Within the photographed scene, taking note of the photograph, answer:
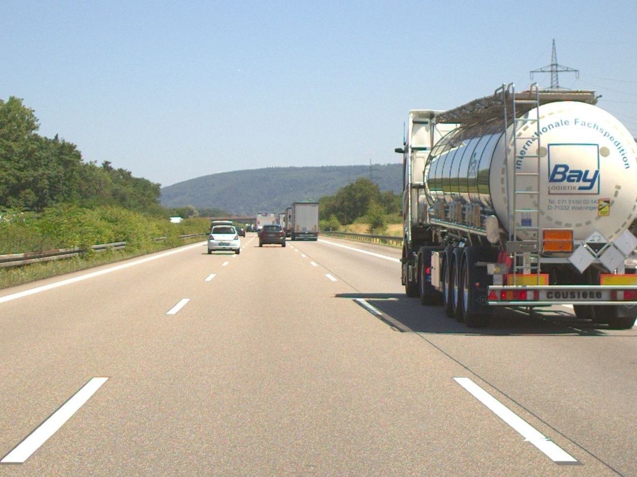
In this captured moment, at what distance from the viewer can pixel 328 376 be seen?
17.0 meters

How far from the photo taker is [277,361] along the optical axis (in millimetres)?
18968

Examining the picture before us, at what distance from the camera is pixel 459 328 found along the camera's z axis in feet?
82.0

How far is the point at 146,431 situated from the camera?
12.5 metres

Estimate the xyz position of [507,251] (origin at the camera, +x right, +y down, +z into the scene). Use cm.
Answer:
(264, 19, 2379)

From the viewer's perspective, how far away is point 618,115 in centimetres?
2234

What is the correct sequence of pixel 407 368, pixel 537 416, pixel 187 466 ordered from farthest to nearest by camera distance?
pixel 407 368 → pixel 537 416 → pixel 187 466

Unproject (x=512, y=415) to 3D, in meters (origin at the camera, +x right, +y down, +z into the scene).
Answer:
(1.54, 1.41, 13.56)

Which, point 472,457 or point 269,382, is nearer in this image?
point 472,457

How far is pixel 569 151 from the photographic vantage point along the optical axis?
22.3 meters

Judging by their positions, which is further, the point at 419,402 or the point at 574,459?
the point at 419,402

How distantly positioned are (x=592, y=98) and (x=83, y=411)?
36.4 ft

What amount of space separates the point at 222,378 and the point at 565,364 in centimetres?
410

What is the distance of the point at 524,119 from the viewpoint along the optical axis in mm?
26387

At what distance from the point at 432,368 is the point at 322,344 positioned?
3414 millimetres

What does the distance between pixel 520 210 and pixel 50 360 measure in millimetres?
7133

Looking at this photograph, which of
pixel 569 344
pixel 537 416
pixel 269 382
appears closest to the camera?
pixel 537 416

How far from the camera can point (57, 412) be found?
13.6 m

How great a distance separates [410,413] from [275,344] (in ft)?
24.7

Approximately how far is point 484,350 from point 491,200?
7252 mm

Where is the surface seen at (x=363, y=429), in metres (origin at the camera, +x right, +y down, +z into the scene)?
(0.34, 1.42, 12.67)

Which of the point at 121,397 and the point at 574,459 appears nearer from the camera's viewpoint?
the point at 574,459

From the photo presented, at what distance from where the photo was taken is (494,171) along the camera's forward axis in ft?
81.9
